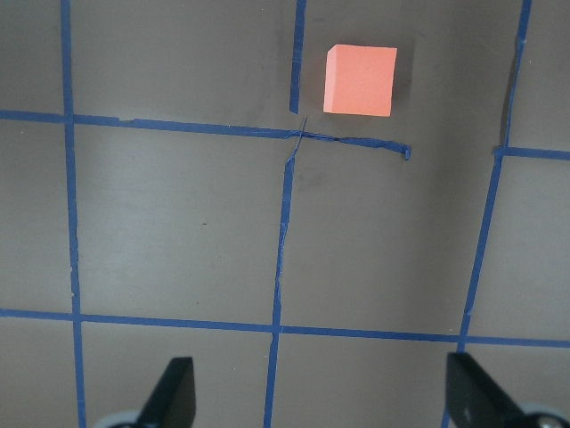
| claw tip to the orange block at 359,80 distance | 299 mm |
